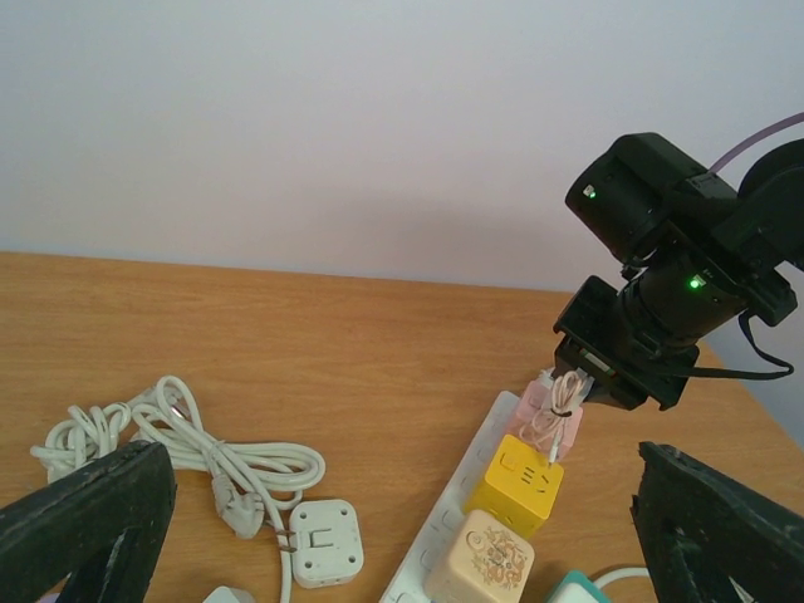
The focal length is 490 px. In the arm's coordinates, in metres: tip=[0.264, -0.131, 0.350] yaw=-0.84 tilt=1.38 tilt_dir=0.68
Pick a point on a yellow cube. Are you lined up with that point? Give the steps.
Yellow cube: pixel (518, 489)
Where the gripper would land if lowered vertically: below the image
Gap right in the image: about 0.168 m
Gap up in the image: about 0.171 m
Image right, in the arm's axes = (cos(yaw), sin(yaw)) = (cos(-0.84), sin(-0.84)) = (0.667, -0.745)
Image up, in the arm's axes = (-sin(yaw), cos(yaw)) = (0.745, 0.667)
Move = gap right * image right + gap up * image up = 0.168 * (0.667, -0.745) + 0.171 * (0.745, 0.667) = (0.239, -0.011) m
Target = tip + move = (0.264, -0.131) + (0.239, -0.011) = (0.503, -0.142) m
Distance to move = sqrt(0.239^2 + (-0.011)^2) = 0.239 m
Lined up (within 0.02 m)? 0.239 >= 0.02, so no
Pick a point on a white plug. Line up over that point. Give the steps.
White plug: pixel (324, 533)
Where the gripper would land if lowered vertically: below the image
Gap right in the image: about 0.024 m
Gap up in the image: about 0.149 m
Image right, in the arm's axes = (cos(yaw), sin(yaw)) = (cos(-0.84), sin(-0.84)) = (0.667, -0.745)
Image up, in the arm's axes = (-sin(yaw), cos(yaw)) = (0.745, 0.667)
Move = gap right * image right + gap up * image up = 0.024 * (0.667, -0.745) + 0.149 * (0.745, 0.667) = (0.127, 0.082) m
Target = tip + move = (0.264, -0.131) + (0.127, 0.082) = (0.391, -0.049) m
Distance to move = sqrt(0.127^2 + 0.082^2) = 0.151 m
Lined up already (within 0.02 m)? 0.151 >= 0.02, so no
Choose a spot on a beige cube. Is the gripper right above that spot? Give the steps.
Beige cube: pixel (484, 568)
Where the gripper would land if lowered vertically: below the image
Gap right in the image: about 0.130 m
Gap up in the image: about 0.103 m
Image right, in the arm's axes = (cos(yaw), sin(yaw)) = (cos(-0.84), sin(-0.84)) = (0.667, -0.745)
Image up, in the arm's axes = (-sin(yaw), cos(yaw)) = (0.745, 0.667)
Move = gap right * image right + gap up * image up = 0.130 * (0.667, -0.745) + 0.103 * (0.745, 0.667) = (0.163, -0.028) m
Target = tip + move = (0.264, -0.131) + (0.163, -0.028) = (0.427, -0.159) m
Distance to move = sqrt(0.163^2 + (-0.028)^2) = 0.165 m
Lined up (within 0.02 m)? 0.165 >= 0.02, so no
